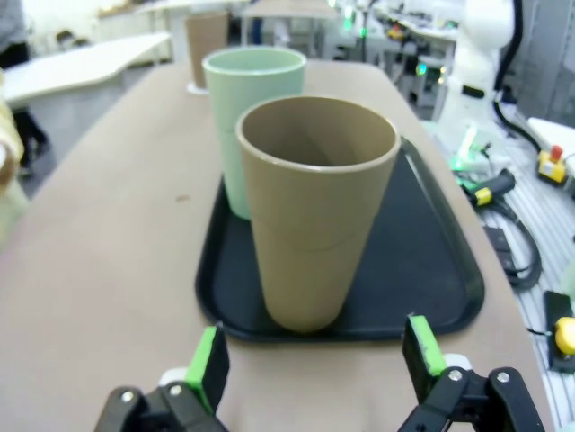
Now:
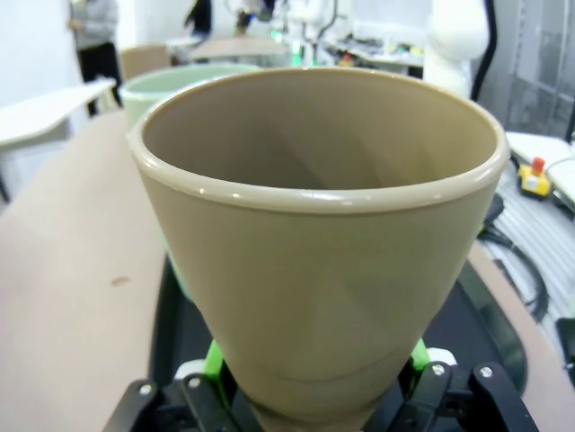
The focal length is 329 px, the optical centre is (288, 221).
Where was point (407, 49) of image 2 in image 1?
[455, 25]
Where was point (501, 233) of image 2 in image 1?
[509, 207]
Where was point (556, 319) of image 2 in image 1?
[545, 290]
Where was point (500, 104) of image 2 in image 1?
[545, 91]
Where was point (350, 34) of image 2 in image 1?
[402, 5]
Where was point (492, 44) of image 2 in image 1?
[517, 37]
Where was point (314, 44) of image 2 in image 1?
[365, 12]
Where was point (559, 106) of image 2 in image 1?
out of view
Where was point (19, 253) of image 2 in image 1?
[96, 176]
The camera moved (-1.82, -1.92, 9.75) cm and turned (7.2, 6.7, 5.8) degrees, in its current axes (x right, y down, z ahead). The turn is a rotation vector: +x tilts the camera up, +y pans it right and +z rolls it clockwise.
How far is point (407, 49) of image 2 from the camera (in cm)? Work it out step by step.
Same point in image 1: (455, 25)
Lens distortion: too large to triangulate
Depth ≈ 191.4 cm
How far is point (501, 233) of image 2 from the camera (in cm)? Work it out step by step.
Same point in image 1: (509, 207)
Lens distortion: too large to triangulate
Depth ≈ 54.8 cm
